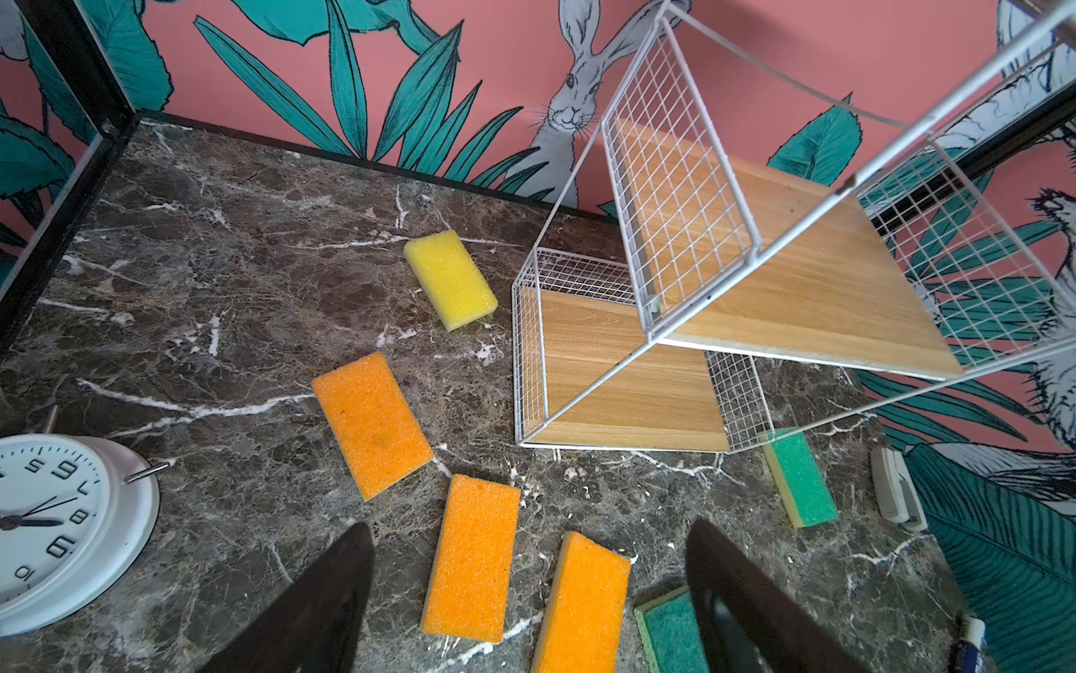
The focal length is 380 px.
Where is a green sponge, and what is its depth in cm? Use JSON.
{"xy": [801, 484], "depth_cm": 51.2}
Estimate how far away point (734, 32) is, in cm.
45.5
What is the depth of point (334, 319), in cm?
40.7
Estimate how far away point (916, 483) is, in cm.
66.7
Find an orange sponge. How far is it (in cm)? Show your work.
Location: (386, 450)
Edge pixels: (344, 366), (400, 479)
Apparent span = √((400 - 344)² + (479 - 366)²) = 126 px
Real span ≈ 11.6 cm
Distance = focal length × real span / apparent span = 380 × 11.6 / 126 = 35.0 cm
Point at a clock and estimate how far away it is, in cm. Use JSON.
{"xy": [91, 543], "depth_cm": 23.8}
